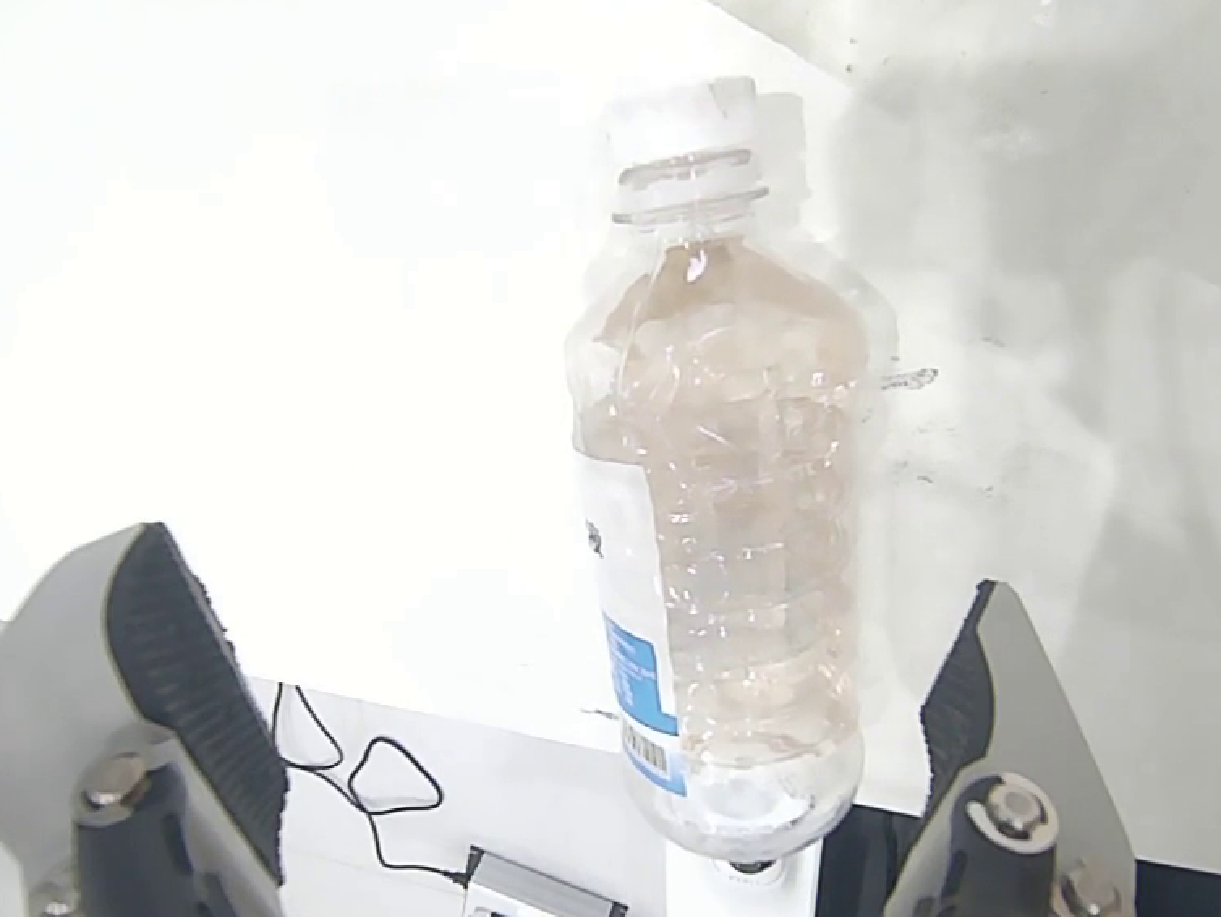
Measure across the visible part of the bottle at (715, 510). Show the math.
True size ≈ 18.8 cm
Edges: (706, 855), (728, 79)
Size in the image = √((728 - 706)² + (855 - 79)²) = 776 px
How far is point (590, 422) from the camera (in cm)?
16.4
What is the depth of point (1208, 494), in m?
0.18
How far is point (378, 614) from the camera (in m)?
0.29
